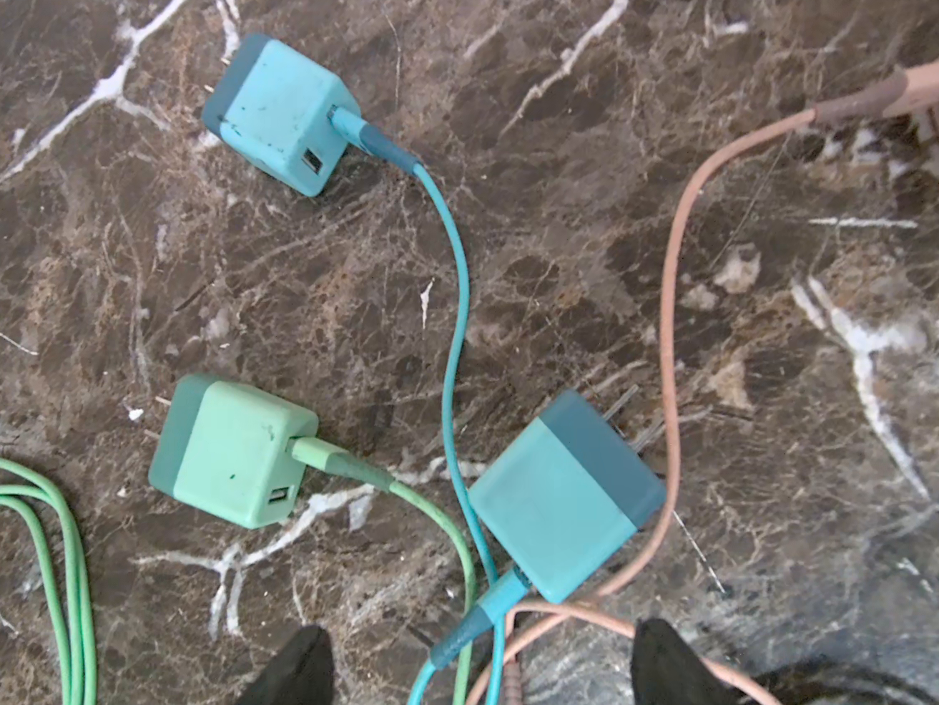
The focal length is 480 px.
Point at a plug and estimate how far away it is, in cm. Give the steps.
Pixel: (225, 464)
Edges: (162, 429), (302, 474)
Apparent span = sqrt((302 - 162)**2 + (474 - 429)**2) = 147 px
True span ~ 5.0 cm
Distance from the camera = focal length * true span / apparent span = 480 * 5.0 / 147 = 16.3 cm
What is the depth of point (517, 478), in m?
0.142
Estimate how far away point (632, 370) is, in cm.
16.5
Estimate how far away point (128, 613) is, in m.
0.197
